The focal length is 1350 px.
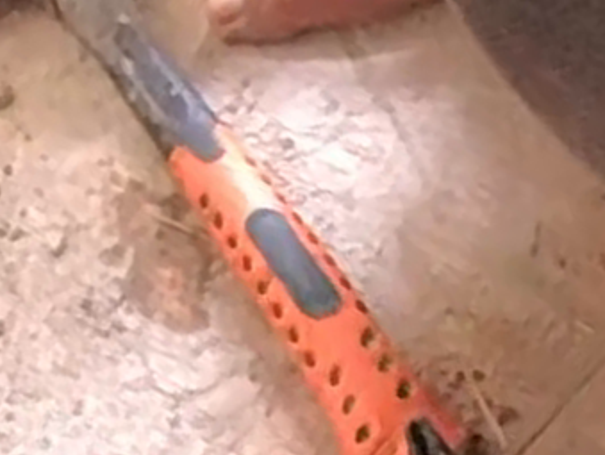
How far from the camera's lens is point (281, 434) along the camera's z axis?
1.442ft

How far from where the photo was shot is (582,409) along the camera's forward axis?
428mm

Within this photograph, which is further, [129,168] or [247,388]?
[129,168]

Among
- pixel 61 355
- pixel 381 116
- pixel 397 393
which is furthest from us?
pixel 381 116

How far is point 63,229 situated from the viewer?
0.50 metres

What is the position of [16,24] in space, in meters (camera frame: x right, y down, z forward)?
(-0.118, -0.085, 0.564)

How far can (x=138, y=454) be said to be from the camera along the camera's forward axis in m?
0.44

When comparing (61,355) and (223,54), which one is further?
(223,54)

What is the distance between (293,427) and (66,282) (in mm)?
102

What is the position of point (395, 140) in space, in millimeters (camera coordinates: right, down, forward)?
(35, -33, 509)

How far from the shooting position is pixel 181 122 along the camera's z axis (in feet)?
1.62

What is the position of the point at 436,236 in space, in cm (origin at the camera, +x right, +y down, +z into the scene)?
(4.8, 0.3, 48.0)

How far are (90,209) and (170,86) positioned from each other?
54mm

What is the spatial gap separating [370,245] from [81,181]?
113 millimetres

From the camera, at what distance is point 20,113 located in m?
0.53

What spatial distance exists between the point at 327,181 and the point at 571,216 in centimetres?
9.1

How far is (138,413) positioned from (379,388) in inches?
3.32

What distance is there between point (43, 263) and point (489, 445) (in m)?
0.17

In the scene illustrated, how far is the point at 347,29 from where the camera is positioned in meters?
0.54

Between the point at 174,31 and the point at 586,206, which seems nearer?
the point at 586,206

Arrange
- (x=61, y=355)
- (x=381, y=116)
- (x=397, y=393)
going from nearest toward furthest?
(x=397, y=393) < (x=61, y=355) < (x=381, y=116)

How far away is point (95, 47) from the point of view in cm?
52.7

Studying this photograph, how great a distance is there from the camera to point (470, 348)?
0.45 m
